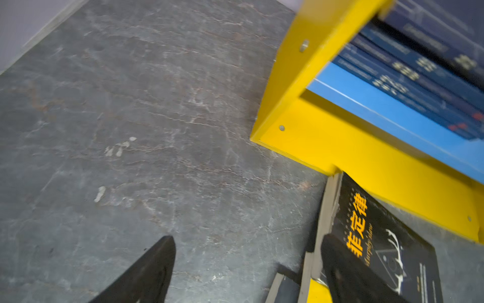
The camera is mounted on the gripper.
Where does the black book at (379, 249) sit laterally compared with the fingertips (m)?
right: 0.195
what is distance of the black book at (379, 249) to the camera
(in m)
0.244
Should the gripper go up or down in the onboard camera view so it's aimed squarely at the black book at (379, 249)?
down
